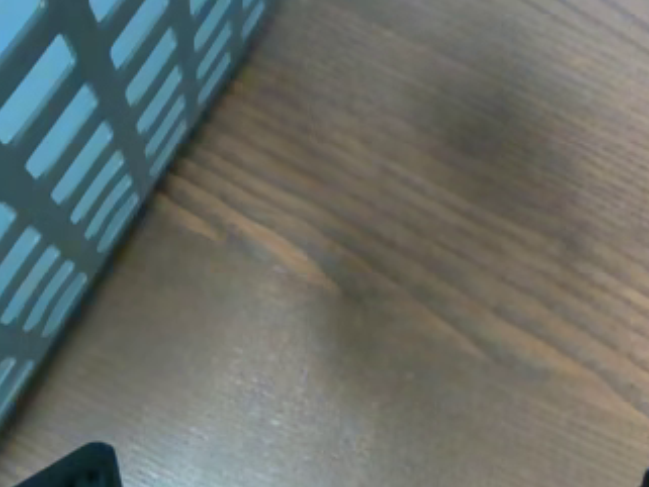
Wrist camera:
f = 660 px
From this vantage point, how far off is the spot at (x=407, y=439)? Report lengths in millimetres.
approximately 291 millimetres
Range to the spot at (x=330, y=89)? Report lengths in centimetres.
approximately 33.9 centimetres
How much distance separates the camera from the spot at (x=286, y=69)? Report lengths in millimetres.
approximately 341 millimetres
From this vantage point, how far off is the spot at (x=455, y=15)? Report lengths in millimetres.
approximately 355 millimetres
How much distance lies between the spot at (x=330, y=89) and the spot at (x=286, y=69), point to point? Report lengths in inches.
approximately 1.0 inches
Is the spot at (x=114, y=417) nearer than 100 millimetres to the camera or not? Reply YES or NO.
NO
